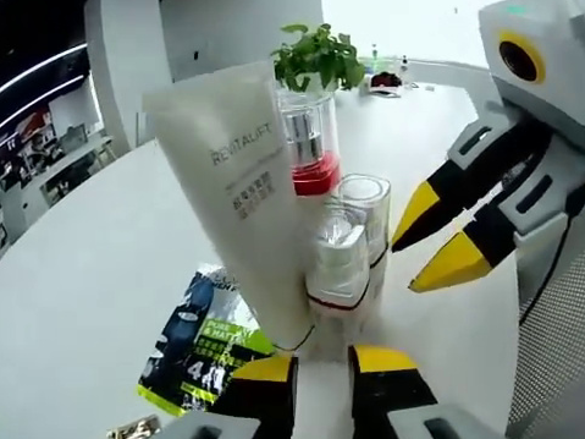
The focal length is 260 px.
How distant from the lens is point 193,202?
82 mm

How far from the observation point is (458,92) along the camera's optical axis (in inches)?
43.94

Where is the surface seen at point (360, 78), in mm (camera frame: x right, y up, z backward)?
(263, 572, -910)

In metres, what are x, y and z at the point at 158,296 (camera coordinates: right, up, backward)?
(-0.150, -0.082, -0.248)

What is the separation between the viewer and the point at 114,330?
0.700 feet

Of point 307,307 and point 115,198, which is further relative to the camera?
point 115,198

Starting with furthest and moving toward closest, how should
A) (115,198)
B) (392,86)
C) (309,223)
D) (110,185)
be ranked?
(392,86) > (110,185) > (115,198) > (309,223)

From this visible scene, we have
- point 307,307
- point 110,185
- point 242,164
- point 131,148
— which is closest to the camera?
point 242,164

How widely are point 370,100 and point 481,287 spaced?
884mm

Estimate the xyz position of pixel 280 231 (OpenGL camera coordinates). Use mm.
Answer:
(-5, -5, -110)

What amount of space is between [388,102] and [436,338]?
2.976 ft

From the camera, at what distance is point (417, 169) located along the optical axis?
38.9cm

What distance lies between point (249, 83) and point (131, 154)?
3.284ft

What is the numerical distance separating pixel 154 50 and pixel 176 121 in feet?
10.196

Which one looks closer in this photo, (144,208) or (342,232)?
(342,232)

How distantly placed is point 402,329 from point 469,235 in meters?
0.106

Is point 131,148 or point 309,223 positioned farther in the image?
point 131,148

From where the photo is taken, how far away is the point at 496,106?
0.114 m

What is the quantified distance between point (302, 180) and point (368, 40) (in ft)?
8.101

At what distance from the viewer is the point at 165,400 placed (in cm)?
15.2

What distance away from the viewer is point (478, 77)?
5.075 ft

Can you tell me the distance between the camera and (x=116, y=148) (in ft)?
7.741

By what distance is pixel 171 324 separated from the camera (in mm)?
215
